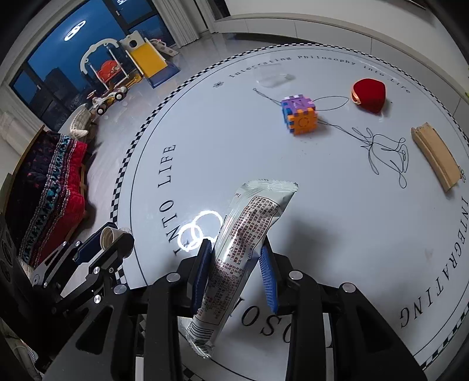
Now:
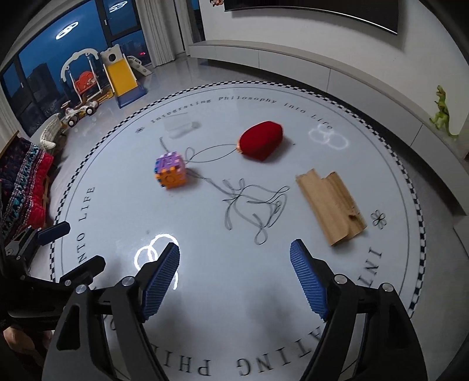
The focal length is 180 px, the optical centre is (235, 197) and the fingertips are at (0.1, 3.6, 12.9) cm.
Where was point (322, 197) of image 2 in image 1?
[439, 148]
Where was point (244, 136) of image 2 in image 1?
[356, 88]
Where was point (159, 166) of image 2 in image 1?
[290, 106]
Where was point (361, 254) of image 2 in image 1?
[458, 201]
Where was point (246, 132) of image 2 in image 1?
[355, 85]
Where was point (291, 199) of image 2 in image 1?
[410, 149]
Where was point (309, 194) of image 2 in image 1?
[429, 145]
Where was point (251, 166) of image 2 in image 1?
[369, 117]
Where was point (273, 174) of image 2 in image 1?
[389, 126]
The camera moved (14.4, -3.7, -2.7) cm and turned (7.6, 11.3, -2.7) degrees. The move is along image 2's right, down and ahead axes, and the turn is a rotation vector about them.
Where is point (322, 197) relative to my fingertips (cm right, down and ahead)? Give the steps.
Match in image 1: (439, 148)
Lens distortion: too large to triangulate
Depth by eye ≈ 19.5 cm
Right of the camera ≈ 10.2 cm
Down from the camera ≈ 0.0 cm
From the fingertips = (right, down, depth) - fingertips = (10.2, 0.0, 19.5) - (0.1, 3.6, 12.9) = (10.1, -3.6, 6.6) cm
Between the fingers? no
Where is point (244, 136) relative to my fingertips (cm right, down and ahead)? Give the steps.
Match in image 1: (356, 88)
Lens distortion: too large to triangulate
Depth by eye ≈ 28.6 cm
Right of the camera ≈ 1.6 cm
Down from the camera ≈ -10.2 cm
From the fingertips = (right, down, depth) - fingertips = (1.6, -10.2, 28.6) - (0.1, 3.6, 12.9) = (1.5, -13.8, 15.7) cm
Between the fingers? no
